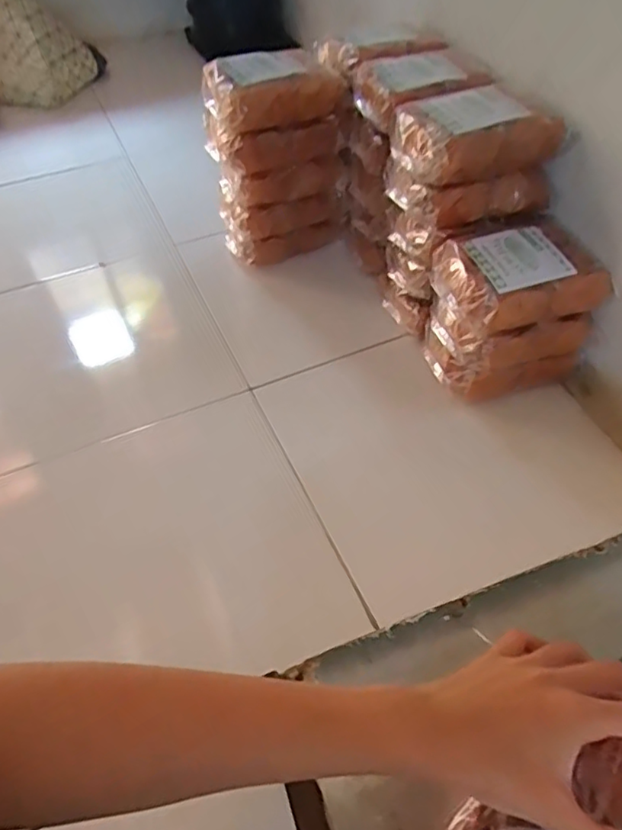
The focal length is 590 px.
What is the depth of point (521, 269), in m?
0.683
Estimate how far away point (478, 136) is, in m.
0.678
